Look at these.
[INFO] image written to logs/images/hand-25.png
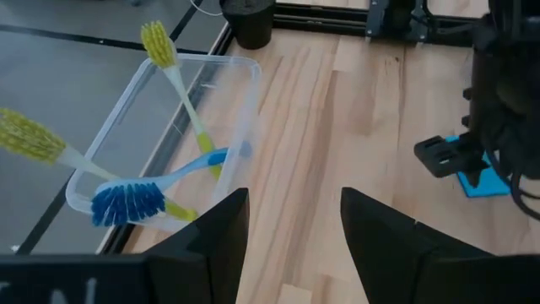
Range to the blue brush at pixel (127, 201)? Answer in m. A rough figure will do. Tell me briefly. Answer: Roughly 0.3 m from the viewpoint.
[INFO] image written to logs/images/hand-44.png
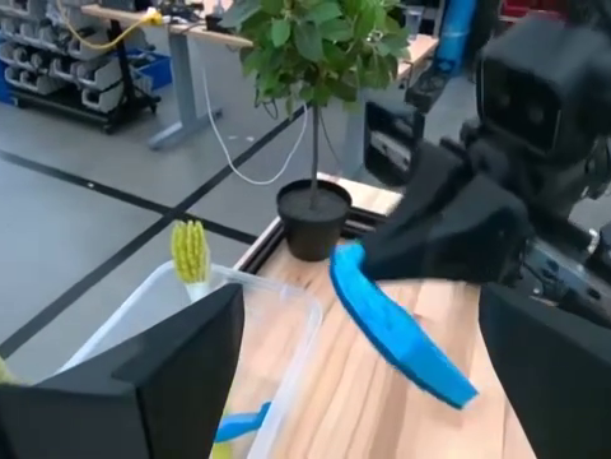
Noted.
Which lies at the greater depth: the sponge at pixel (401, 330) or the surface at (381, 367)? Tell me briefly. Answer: Looks like the surface at (381, 367).
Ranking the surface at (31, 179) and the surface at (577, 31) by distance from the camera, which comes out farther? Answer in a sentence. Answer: My answer is the surface at (31, 179).
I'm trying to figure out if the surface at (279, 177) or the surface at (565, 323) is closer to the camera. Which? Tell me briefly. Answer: the surface at (565, 323)
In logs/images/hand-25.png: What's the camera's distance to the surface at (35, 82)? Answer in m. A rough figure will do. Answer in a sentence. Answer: That's 2.0 m.
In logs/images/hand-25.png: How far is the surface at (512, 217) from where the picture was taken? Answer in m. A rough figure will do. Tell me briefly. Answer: Around 0.4 m.
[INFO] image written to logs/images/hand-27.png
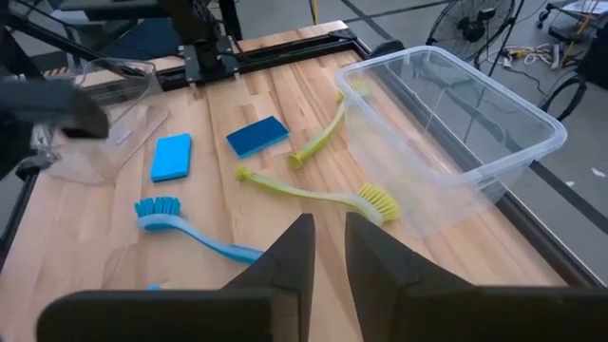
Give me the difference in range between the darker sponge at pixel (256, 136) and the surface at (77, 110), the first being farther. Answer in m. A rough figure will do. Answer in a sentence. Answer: The darker sponge at pixel (256, 136) sits 0.4 m further back.
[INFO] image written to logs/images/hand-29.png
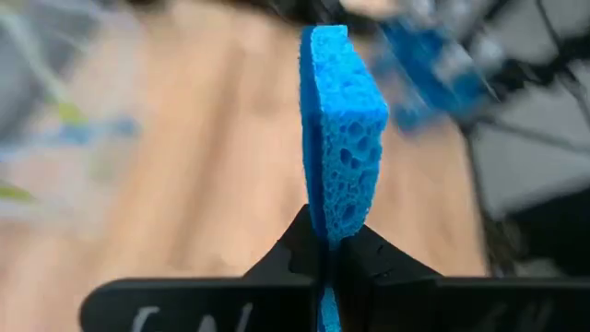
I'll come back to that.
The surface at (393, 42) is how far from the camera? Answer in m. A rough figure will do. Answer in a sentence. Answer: I'd estimate 0.5 m.
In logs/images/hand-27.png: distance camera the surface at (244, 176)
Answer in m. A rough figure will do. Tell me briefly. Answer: Estimated at 0.5 m.
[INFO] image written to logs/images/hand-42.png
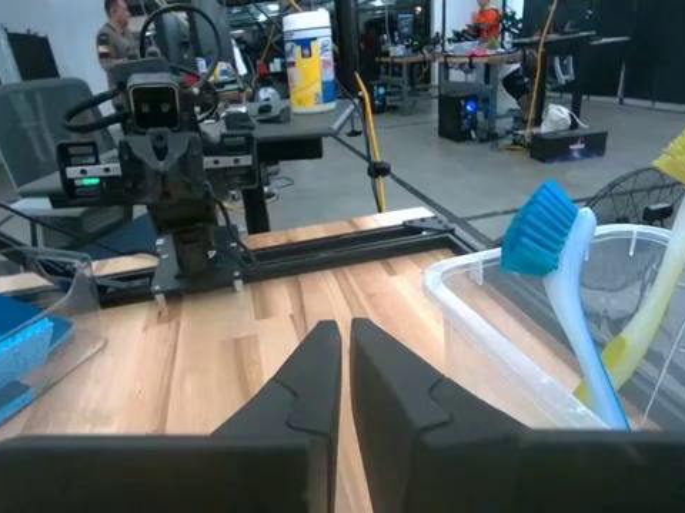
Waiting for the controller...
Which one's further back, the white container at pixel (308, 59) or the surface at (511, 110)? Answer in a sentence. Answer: That's the surface at (511, 110).
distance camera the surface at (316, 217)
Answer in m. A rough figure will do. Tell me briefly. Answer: Around 3.2 m.
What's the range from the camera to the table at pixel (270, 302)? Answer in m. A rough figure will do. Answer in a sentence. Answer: The depth is 0.6 m.
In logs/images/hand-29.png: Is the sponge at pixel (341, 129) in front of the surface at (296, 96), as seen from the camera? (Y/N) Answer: Y
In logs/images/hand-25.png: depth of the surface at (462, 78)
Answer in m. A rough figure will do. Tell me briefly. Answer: Close to 0.5 m.
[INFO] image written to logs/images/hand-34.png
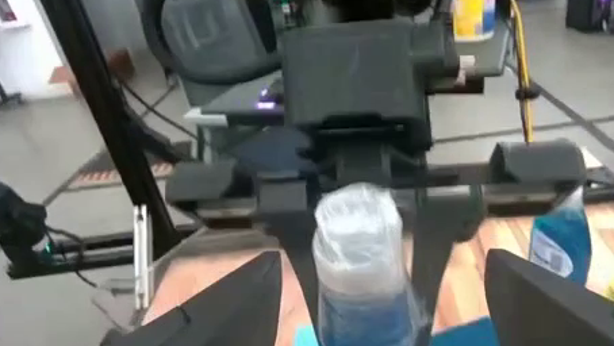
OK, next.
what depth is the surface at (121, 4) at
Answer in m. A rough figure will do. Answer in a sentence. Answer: Its depth is about 4.9 m.
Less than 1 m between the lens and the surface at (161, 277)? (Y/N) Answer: Y
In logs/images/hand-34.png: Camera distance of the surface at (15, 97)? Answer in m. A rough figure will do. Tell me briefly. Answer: About 5.2 m.
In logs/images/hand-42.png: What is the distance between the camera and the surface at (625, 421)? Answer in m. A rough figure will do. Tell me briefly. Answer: Estimated at 0.3 m.
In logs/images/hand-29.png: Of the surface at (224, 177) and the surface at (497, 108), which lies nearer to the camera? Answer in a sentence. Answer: It's the surface at (224, 177).
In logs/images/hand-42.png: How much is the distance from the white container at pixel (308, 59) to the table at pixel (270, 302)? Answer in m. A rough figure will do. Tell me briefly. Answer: About 0.7 m, straight-line.
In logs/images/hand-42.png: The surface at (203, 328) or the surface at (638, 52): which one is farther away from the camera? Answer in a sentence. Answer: The surface at (638, 52) is farther.
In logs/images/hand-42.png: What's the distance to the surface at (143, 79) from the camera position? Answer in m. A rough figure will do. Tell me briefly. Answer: Looks like 0.4 m.
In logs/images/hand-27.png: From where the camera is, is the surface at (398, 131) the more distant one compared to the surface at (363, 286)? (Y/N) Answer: Y
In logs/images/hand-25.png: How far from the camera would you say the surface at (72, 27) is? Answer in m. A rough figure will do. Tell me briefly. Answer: Roughly 2.3 m from the viewpoint.
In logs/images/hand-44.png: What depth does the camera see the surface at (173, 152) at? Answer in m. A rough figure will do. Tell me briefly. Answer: Approximately 2.7 m.
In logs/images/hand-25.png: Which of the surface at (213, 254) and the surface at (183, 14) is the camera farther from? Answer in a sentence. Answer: That would be the surface at (183, 14).
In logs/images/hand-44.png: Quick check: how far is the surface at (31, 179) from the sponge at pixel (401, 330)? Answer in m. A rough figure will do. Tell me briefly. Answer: ~2.8 m
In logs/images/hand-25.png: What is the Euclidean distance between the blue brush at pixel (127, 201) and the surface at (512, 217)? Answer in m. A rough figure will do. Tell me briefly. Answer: About 0.5 m, straight-line.
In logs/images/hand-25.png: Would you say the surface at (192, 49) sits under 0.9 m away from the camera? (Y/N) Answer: N
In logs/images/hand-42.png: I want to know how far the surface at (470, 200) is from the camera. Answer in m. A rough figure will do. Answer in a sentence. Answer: It's 3.4 m away.
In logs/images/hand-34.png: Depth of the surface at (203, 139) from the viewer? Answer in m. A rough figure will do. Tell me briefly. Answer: Approximately 1.6 m.
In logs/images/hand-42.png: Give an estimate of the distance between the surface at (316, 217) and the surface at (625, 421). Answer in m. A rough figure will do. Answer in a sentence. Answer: The distance is about 3.0 m.
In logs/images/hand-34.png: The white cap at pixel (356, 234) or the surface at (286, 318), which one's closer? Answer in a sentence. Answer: That would be the white cap at pixel (356, 234).
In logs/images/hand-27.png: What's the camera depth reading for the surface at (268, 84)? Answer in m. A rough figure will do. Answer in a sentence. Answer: The camera is 0.7 m from the surface at (268, 84).
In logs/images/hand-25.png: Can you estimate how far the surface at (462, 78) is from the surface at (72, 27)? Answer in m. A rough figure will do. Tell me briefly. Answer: Roughly 2.9 m.
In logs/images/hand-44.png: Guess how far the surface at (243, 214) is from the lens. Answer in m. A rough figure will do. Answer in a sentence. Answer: It's roughly 2.2 m from the lens.
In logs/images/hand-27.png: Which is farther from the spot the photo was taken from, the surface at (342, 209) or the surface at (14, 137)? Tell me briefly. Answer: Looks like the surface at (342, 209).
